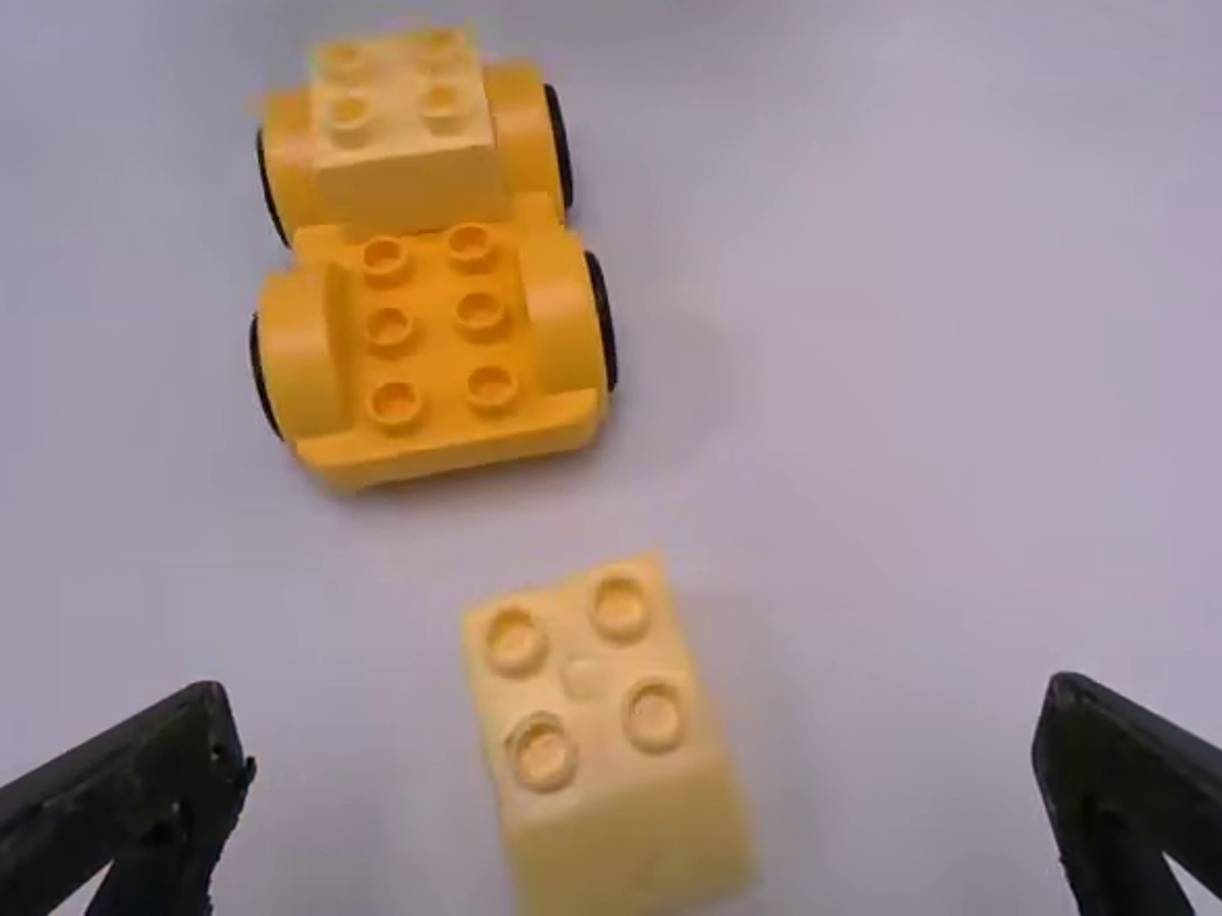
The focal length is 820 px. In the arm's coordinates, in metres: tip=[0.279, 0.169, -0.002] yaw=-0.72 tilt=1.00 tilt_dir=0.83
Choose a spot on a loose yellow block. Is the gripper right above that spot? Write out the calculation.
Loose yellow block: at (617, 800)
Where the gripper would land: (636, 754)
Offset right in the image: about -0.003 m
Offset up in the image: about -0.006 m
Image right, in the arm's axes = (cos(yaw), sin(yaw)) = (cos(-0.72), sin(-0.72)) = (0.752, -0.659)
Image up, in the arm's axes = (-sin(yaw), cos(yaw)) = (0.659, 0.752)
Move = offset right * image right + offset up * image up = -0.003 * (0.752, -0.659) + (-0.006) * (0.659, 0.752) = (-0.006, -0.003) m
Goal = tip + move = (0.279, 0.169) + (-0.006, -0.003) = (0.273, 0.166) m
Distance to move = sqrt((-0.006)^2 + (-0.003)^2) = 0.007 m
Lined up (within 0.02 m)? 0.007 < 0.02, so yes
